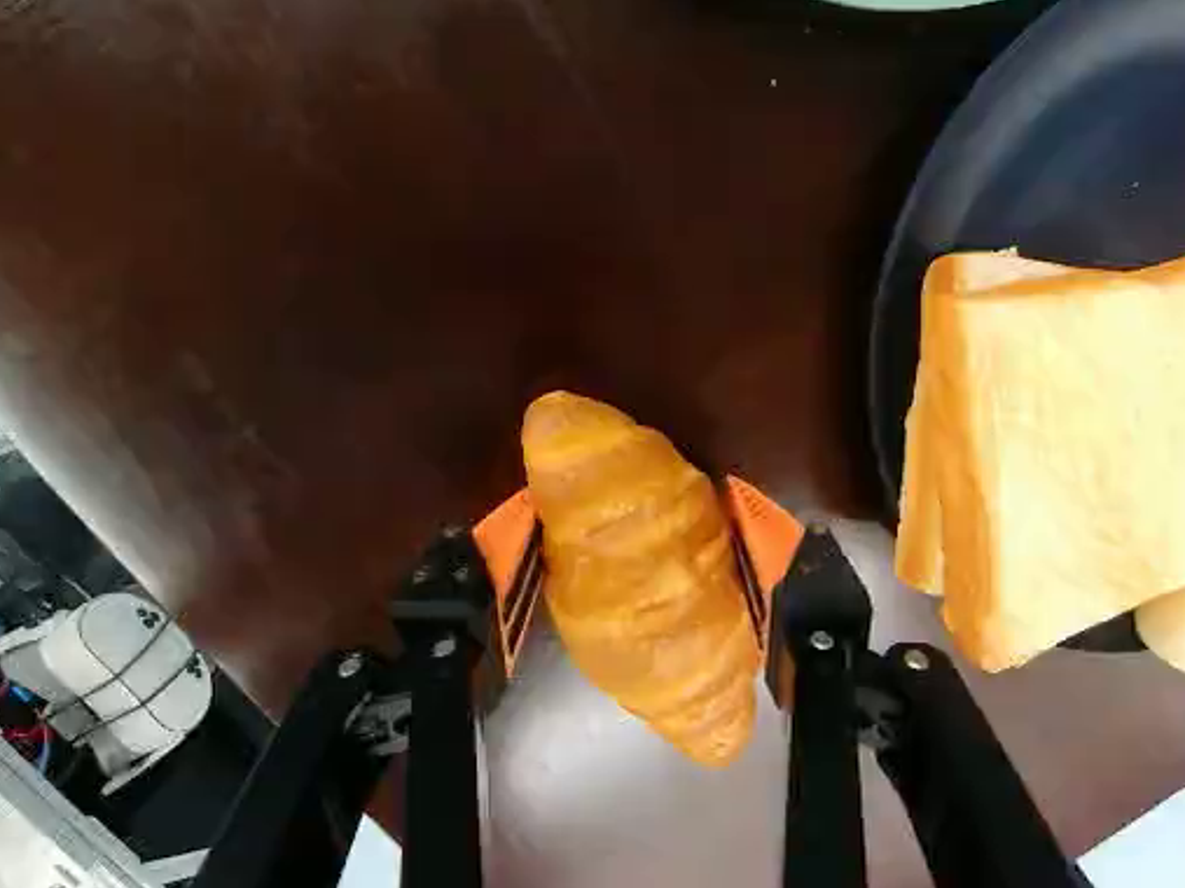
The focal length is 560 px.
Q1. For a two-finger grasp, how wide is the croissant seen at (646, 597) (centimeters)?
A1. Maybe 5.7 cm.

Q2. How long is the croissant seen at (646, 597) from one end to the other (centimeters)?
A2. It comes to about 11.6 cm.

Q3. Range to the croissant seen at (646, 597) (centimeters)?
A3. It's roughly 15.8 cm from the lens.

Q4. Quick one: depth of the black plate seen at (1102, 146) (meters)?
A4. Looks like 0.189 m.

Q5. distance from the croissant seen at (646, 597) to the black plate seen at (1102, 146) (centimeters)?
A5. It comes to 21.5 cm.

